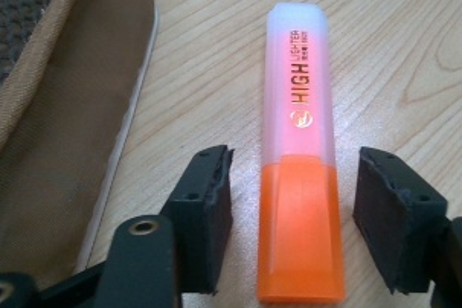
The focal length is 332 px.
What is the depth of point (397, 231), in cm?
7.6
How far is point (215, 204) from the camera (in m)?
0.079
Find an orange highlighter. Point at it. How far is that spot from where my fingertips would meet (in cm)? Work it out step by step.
Where the fingertips would meet: at (302, 184), depth ≈ 11.2 cm
Orange highlighter: at (298, 140), depth ≈ 10.7 cm
Forward = object depth - fingertip depth = 10.7 - 11.2 = -0.5 cm
Right of the fingertips ≈ -0.2 cm
Down from the fingertips ≈ -1.4 cm
Distance = √(forward² + right² + down²) = √((-0.5)² + (-0.2)² + (-1.4)²) = 1.5 cm
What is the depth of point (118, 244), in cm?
6.7
